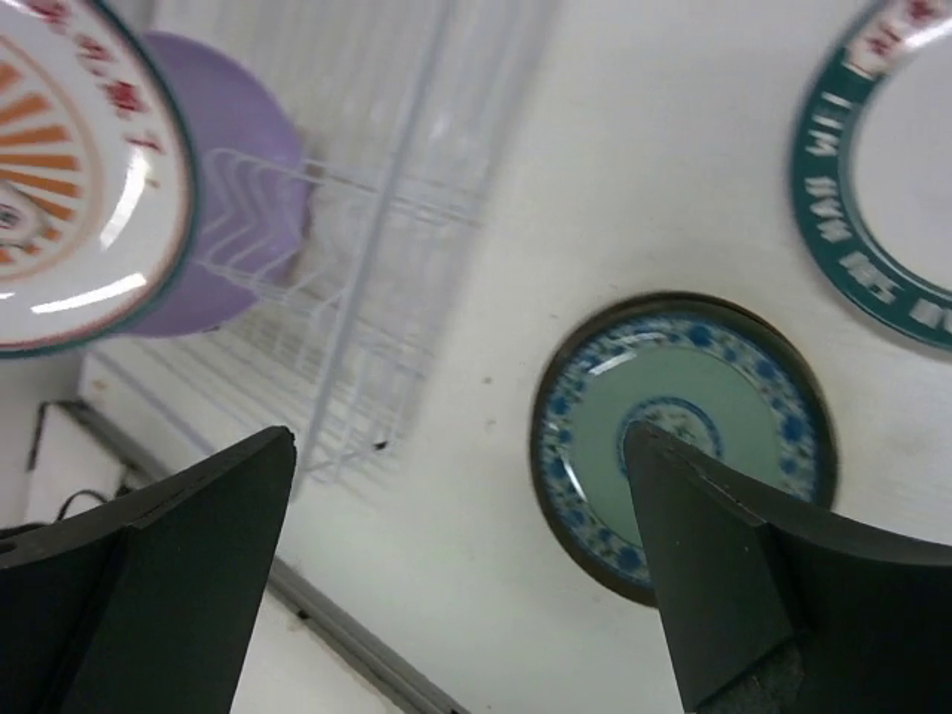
Estimate how far from the lens the bottom plate at pixel [686, 363] is.
=> roughly 29.4cm
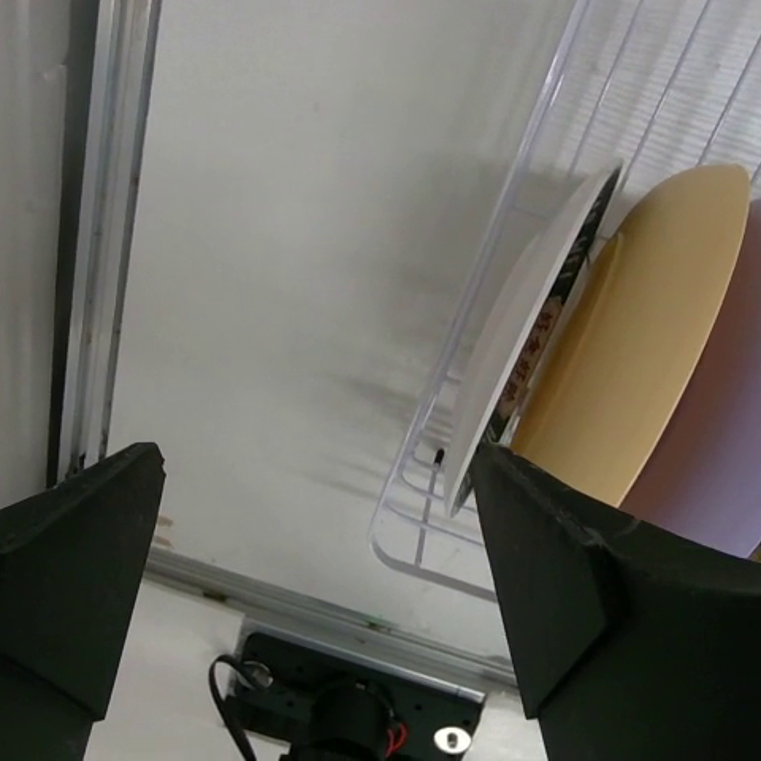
Estimate how far from the lens the tan plate at pixel [612, 381] is.
=> roughly 20.9cm
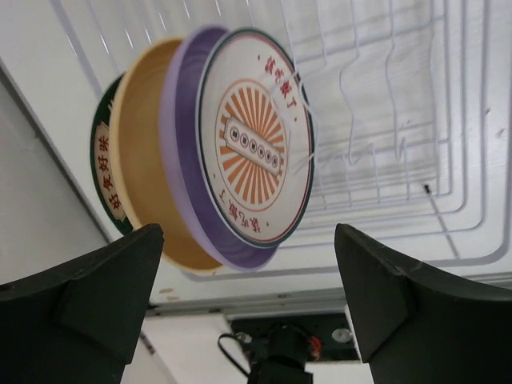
Estimate how far from the lens the lavender plate at pixel [206, 226] is.
=> roughly 19.5cm
